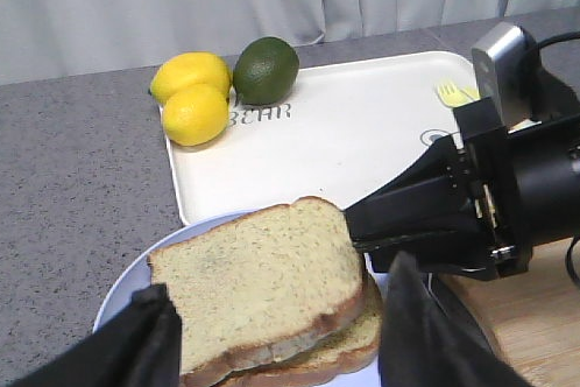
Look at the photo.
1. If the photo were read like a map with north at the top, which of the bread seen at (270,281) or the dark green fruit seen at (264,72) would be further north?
the dark green fruit
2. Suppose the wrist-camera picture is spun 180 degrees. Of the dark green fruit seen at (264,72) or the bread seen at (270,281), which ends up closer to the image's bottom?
the dark green fruit
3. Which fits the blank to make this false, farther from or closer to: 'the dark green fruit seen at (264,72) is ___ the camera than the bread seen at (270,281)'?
closer to
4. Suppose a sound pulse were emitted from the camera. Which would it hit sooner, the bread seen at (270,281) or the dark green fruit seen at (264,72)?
the bread
